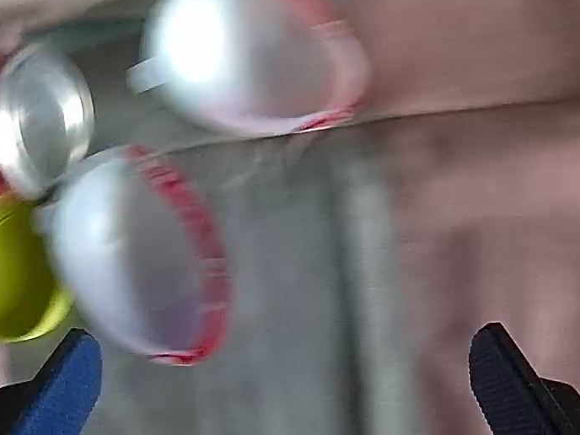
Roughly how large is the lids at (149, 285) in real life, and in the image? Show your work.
Actual size ≈ 7.2 cm
Edge pixels: (100, 151), (178, 364)
Size in pixels = √((178 − 100)² + (364 − 151)²) = 227 px
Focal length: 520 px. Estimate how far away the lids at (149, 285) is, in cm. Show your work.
Depth = focal length × actual size / size in pixels = 520 × 7.2 / 227 = 16.5 cm
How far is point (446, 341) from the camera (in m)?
0.15
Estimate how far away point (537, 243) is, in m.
0.15
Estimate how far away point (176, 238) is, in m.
0.16
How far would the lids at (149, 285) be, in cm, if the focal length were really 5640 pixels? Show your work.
Depth = focal length × actual size / size in pixels = 5640 × 7.2 / 227 = 178.9 cm
